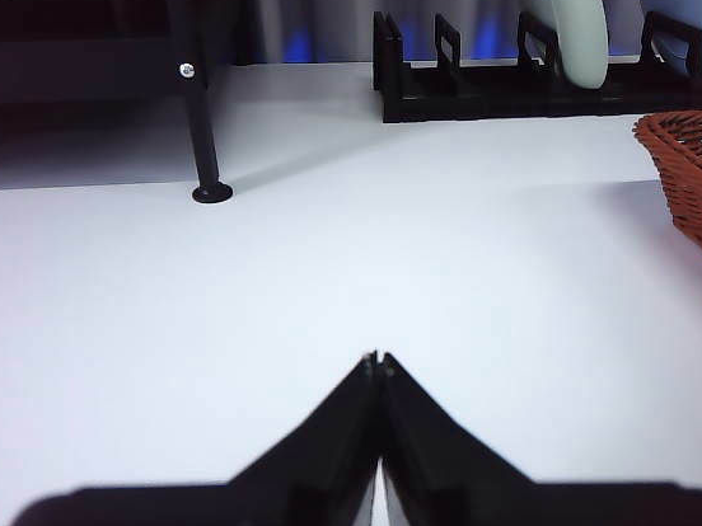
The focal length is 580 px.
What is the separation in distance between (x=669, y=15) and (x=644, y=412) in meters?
0.499

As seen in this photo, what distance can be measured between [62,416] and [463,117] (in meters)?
0.437

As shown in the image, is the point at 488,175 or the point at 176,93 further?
the point at 488,175

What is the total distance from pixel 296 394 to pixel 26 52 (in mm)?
267

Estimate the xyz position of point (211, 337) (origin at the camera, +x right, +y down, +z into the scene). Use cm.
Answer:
(-7.3, 3.9, 30.9)

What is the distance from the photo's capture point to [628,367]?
0.279 metres

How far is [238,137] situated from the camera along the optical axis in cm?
53.5

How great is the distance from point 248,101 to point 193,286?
1.070 ft

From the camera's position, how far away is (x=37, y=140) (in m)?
0.530

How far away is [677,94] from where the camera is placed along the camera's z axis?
561mm

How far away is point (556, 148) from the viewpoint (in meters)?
0.505

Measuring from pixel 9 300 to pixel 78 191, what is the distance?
0.133 m

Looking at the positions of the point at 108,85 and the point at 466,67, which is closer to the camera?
the point at 108,85

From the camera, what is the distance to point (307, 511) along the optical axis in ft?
0.203

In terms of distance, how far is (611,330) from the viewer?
30.2 centimetres

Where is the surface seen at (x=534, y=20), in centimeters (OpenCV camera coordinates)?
(18.5, -24.5, 57.4)

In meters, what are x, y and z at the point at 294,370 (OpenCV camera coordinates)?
(-0.028, 0.053, 0.286)

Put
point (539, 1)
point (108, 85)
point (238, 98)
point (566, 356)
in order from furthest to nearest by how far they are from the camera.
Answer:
point (238, 98)
point (539, 1)
point (108, 85)
point (566, 356)

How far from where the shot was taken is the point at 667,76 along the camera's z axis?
0.600 m

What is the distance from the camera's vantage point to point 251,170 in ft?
1.559

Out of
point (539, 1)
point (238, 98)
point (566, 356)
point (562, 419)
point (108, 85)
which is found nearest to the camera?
point (562, 419)

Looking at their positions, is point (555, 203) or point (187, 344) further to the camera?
point (555, 203)

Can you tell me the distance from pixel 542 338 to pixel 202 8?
1.040ft
